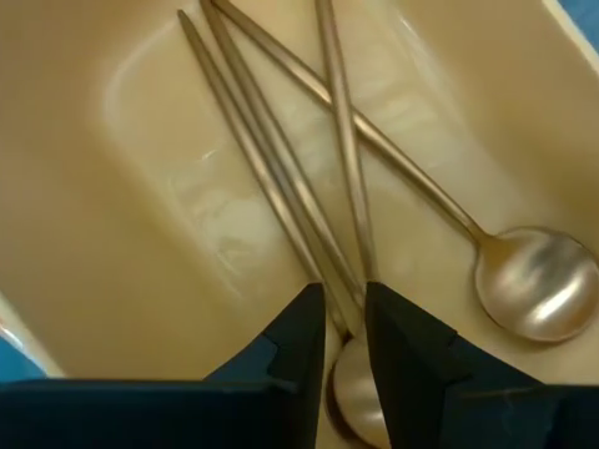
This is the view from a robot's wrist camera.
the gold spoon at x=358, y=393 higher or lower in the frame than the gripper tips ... Lower.
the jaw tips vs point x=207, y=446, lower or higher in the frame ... Higher.
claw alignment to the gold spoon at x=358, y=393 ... 0.8 centimetres right, 4.3 centimetres down.
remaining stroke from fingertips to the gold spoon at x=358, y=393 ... 1.2 centimetres.
